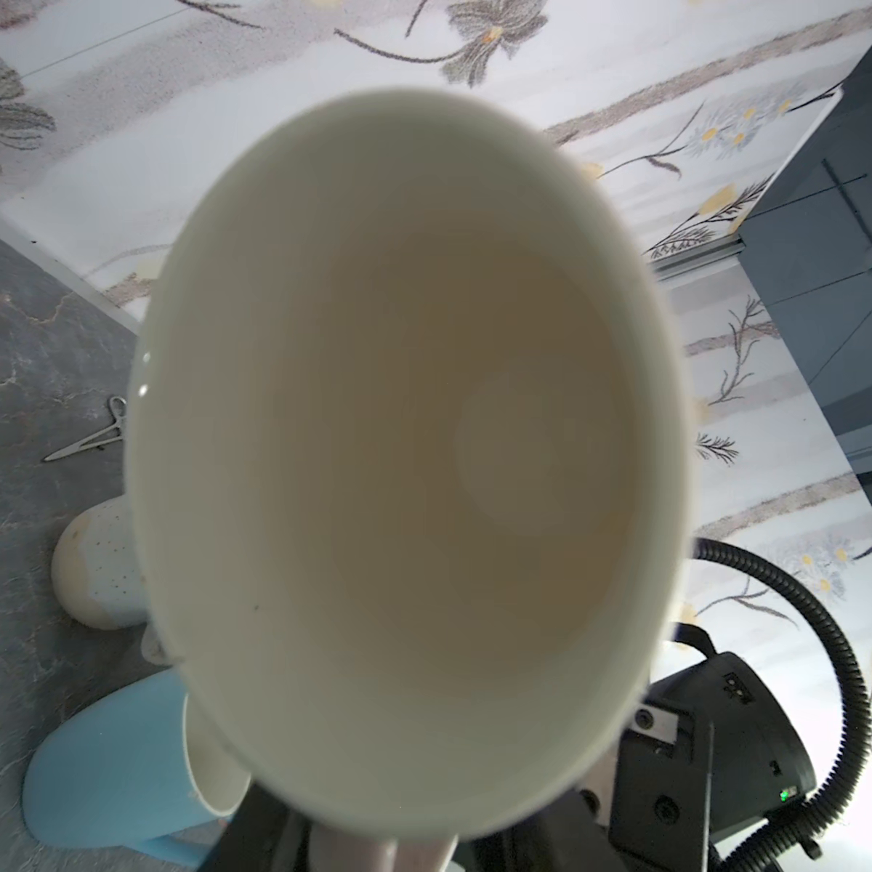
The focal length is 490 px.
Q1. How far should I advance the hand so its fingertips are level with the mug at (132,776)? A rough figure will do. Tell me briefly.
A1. The approach-axis offset between the TCP and the mug at (132,776) is 9 centimetres.

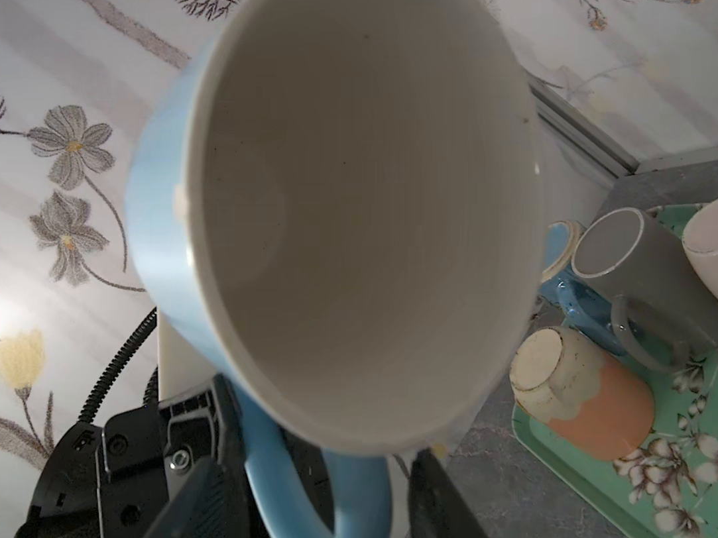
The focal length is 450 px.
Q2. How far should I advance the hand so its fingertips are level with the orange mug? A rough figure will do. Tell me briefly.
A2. The approach-axis offset between the TCP and the orange mug is 23 centimetres.

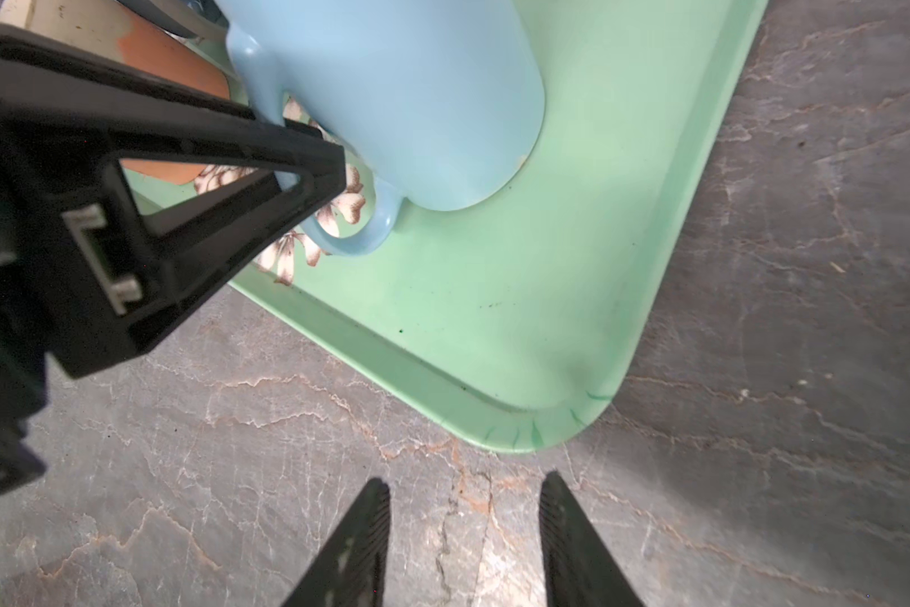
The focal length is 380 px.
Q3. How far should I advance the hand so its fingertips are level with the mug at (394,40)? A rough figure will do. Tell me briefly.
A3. The approach-axis offset between the TCP and the mug at (394,40) is 6 centimetres.

